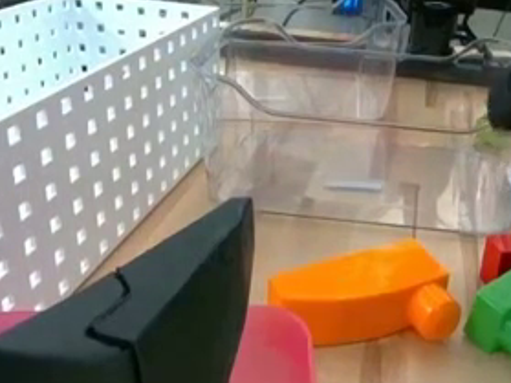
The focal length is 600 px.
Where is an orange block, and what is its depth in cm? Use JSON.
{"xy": [367, 294], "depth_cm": 31.5}
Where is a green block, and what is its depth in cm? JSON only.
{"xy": [506, 328], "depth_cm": 31.1}
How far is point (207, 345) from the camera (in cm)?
7.9
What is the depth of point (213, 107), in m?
0.422
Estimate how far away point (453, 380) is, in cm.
29.8
